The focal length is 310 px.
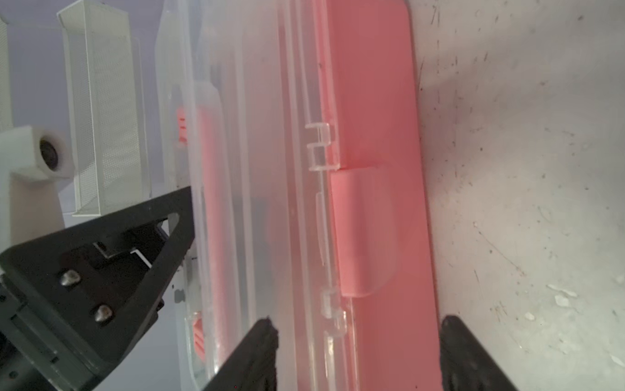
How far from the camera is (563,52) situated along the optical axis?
0.112 m

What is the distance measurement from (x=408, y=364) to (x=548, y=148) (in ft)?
0.400

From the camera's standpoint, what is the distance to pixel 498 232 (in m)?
0.149

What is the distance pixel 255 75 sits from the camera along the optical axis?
0.131 meters

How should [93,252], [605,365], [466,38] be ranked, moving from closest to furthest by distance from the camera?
1. [605,365]
2. [466,38]
3. [93,252]

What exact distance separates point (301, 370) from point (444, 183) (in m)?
0.116

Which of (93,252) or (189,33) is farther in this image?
(93,252)

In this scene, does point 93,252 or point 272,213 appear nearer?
point 272,213

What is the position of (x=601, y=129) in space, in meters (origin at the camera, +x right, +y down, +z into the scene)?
(0.114, -0.024, 0.105)

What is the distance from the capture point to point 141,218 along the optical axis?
0.185 m

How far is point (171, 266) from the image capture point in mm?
186

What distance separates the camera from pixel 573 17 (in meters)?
0.107

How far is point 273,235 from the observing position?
137 mm

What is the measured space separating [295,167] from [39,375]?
18.7 cm

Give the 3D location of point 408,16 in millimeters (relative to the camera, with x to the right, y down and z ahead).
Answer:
(61, -106, 180)

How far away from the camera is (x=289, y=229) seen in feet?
0.454

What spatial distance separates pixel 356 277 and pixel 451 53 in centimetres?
12.4

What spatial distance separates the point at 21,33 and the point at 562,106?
0.828 m

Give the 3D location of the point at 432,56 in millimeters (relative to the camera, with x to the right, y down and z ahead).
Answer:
(72, -77, 169)

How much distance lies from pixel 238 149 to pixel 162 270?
90mm

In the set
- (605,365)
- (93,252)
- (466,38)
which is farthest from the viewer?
(93,252)

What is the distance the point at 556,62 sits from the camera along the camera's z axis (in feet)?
0.377
